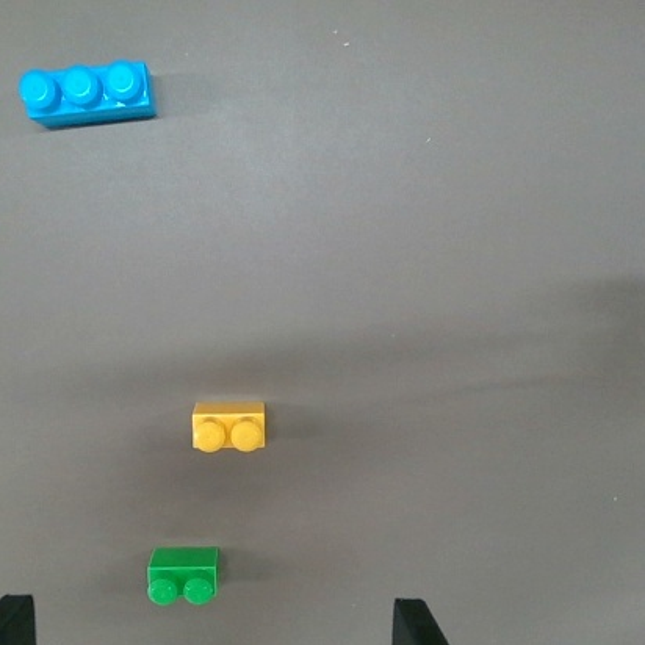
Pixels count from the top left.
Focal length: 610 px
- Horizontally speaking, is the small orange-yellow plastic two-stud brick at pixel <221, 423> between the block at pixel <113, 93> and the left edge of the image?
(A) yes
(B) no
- B
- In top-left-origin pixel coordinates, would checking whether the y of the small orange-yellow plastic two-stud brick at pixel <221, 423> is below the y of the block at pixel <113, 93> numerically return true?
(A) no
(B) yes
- A
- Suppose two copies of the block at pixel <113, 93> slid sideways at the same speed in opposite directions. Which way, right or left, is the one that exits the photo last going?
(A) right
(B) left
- A
